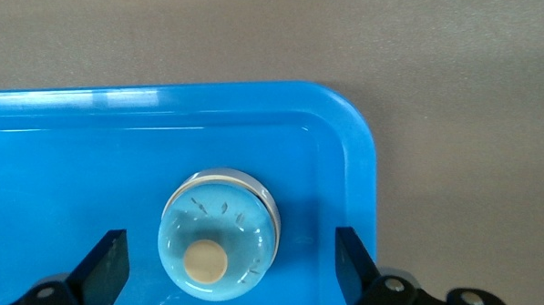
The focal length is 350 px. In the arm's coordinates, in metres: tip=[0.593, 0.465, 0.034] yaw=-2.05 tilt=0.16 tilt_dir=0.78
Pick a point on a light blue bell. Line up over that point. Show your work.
Light blue bell: at (220, 237)
Spot straight below the gripper: (231, 234)
Gap right in the picture ≈ -0.004 m
Gap up in the picture ≈ 0.001 m
Picture right, in the arm's axes = (cos(yaw), sin(yaw)) = (cos(-2.05), sin(-2.05)) = (-0.461, -0.887)
Picture up, in the arm's axes = (-sin(yaw), cos(yaw)) = (0.887, -0.461)
Move = gap right * picture right + gap up * picture up = -0.004 * (-0.461, -0.887) + 0.001 * (0.887, -0.461) = (0.003, 0.003) m
Goal = tip + move = (0.593, 0.465) + (0.003, 0.003) = (0.596, 0.468) m
Length of the move = sqrt(0.003^2 + 0.003^2) = 0.004 m
Lined up already (within 0.02 m)? 0.004 < 0.02, so yes
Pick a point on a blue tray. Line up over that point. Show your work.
Blue tray: at (354, 150)
Spot straight below the gripper: (231, 234)
Gap right in the picture ≈ 0.056 m
Gap up in the picture ≈ 0.040 m
Picture right, in the arm's axes = (cos(yaw), sin(yaw)) = (cos(-2.05), sin(-2.05)) = (-0.461, -0.887)
Picture up, in the arm's axes = (-sin(yaw), cos(yaw)) = (0.887, -0.461)
Move = gap right * picture right + gap up * picture up = 0.056 * (-0.461, -0.887) + 0.040 * (0.887, -0.461) = (0.010, -0.068) m
Goal = tip + move = (0.593, 0.465) + (0.010, -0.068) = (0.603, 0.397) m
Length of the move = sqrt(0.010^2 + (-0.068)^2) = 0.069 m
Lined up already (within 0.02 m)? 0.069 >= 0.02, so no
